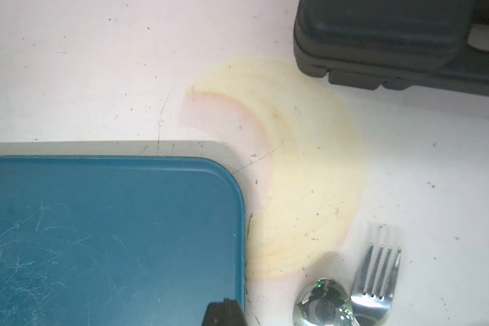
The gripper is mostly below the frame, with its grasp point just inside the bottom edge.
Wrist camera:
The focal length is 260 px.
- How far forward along the gripper's pointing direction does the blue tray @ <90, 252> sit relative to the gripper's fingertips?
- That'd be 10.2 cm.
- Left or right of the claw is the blue tray @ <90, 252>?
- Left, as far as I can tell.
- left or right for the spoon @ <322, 309>
- Right, that's it.
- How far are you from the fork @ <373, 293>? Measure from the fingertips.
- Roughly 12.2 cm.
- In its own camera frame, must the tool tip rise or drop to point straight at the black case @ <391, 5>?
- Shift up, then it points at the black case @ <391, 5>.
- how far forward along the tool axis is the spoon @ <322, 309> relative to the finger tips
- The spoon @ <322, 309>: 4.2 cm.
